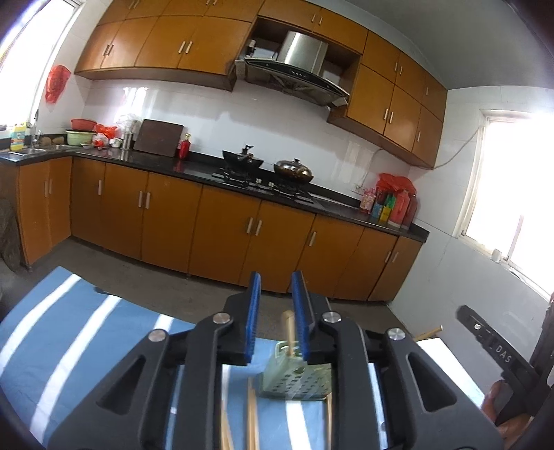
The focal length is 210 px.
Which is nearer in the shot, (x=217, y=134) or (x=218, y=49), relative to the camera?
(x=218, y=49)

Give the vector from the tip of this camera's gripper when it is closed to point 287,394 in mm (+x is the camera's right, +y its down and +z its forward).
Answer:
(18, 241, 138)

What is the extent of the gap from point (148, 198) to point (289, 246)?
993 millimetres

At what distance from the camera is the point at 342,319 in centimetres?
7.6

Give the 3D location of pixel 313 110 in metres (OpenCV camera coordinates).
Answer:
(0.328, -1.020, 1.672)

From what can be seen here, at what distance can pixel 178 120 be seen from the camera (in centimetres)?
153.2

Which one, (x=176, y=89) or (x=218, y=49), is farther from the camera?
(x=176, y=89)

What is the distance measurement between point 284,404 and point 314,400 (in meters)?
0.06

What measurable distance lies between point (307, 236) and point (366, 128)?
3.260 feet

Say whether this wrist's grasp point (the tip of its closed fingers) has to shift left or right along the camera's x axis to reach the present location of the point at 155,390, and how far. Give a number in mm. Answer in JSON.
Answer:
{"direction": "left", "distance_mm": 38}

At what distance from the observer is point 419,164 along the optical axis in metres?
1.77

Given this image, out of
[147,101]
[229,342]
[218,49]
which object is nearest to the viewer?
[229,342]

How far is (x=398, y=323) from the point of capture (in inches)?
63.08

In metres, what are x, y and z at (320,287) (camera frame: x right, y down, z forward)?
(0.342, 0.479, 1.602)

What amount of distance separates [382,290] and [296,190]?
119.6cm

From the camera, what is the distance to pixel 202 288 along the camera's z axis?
4.616 feet

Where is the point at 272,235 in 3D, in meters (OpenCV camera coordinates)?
(-0.025, 0.059, 1.392)

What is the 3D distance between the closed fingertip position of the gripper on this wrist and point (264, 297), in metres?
1.50

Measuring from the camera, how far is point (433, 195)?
161.0 centimetres

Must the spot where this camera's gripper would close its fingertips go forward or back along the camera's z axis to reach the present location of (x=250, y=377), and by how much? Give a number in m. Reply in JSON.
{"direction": "forward", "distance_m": 0.174}

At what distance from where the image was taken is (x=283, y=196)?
1.36 m

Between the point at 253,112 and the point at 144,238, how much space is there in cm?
131.3

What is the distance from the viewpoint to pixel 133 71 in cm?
107.4

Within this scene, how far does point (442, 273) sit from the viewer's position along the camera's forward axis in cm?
135.5

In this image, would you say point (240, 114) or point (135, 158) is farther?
point (240, 114)

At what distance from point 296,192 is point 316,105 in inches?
33.61

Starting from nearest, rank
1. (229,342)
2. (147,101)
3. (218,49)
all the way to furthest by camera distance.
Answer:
(229,342) → (218,49) → (147,101)
